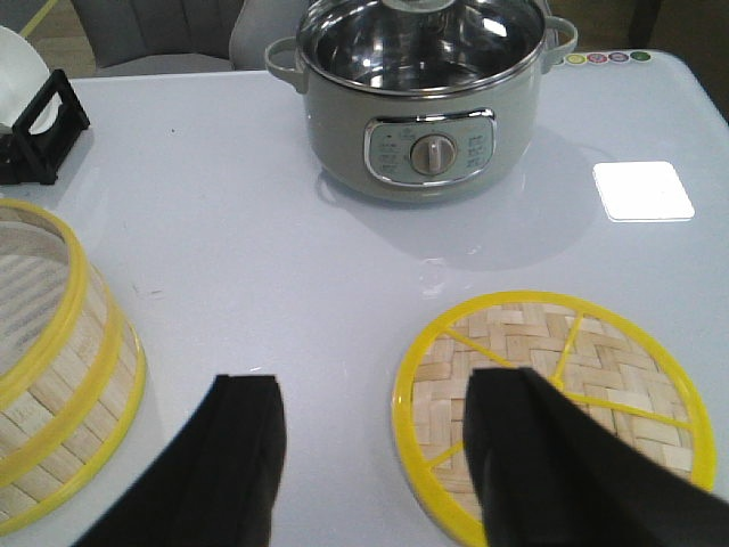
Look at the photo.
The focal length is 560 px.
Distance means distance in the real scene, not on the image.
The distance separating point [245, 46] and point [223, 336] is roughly 51.3 cm.
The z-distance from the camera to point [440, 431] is 39.7 cm.
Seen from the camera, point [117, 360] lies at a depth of 42.5 cm.
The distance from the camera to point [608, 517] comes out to 7.1 cm.
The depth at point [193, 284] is 53.7 cm.
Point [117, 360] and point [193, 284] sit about 12.6 cm from each other.
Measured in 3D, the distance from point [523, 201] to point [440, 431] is 28.6 cm.
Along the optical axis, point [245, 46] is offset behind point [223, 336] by 33.7 cm.
